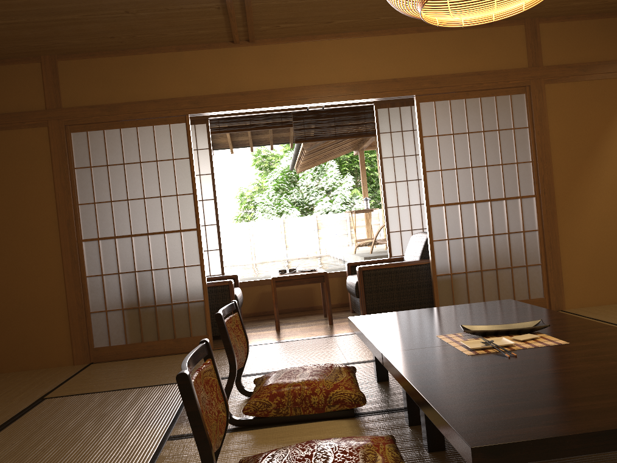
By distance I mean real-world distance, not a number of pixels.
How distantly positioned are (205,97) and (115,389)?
236 centimetres

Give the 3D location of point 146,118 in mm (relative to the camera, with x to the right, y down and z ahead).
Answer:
(-1321, -920, 4432)

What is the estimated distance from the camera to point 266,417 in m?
2.51

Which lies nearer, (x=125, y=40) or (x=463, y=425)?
(x=463, y=425)

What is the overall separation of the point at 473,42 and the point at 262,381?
11.2 ft

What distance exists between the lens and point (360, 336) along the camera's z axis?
108 inches

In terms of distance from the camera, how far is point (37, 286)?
433cm

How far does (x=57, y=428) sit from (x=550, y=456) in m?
2.48

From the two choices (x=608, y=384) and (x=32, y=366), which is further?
(x=32, y=366)

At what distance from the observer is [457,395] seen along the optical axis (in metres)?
1.58

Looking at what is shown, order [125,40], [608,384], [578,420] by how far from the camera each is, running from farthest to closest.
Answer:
[125,40] > [608,384] > [578,420]

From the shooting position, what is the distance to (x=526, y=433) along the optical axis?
49.4 inches

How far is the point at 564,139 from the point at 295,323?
2957 mm

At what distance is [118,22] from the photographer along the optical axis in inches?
152

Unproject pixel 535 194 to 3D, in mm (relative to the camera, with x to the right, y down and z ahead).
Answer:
(1949, -312, 4636)

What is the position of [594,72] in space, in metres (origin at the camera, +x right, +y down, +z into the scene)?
(2.45, -1.36, 4.64)

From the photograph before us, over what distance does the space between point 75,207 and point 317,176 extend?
13.9 meters

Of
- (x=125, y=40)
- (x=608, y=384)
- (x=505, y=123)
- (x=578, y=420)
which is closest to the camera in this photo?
(x=578, y=420)

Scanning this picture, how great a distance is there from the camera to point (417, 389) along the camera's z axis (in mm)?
1668

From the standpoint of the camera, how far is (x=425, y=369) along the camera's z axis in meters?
1.89

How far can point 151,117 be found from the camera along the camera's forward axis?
441 cm

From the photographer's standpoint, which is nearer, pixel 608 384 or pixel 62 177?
pixel 608 384

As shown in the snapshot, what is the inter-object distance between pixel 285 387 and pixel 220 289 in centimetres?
234
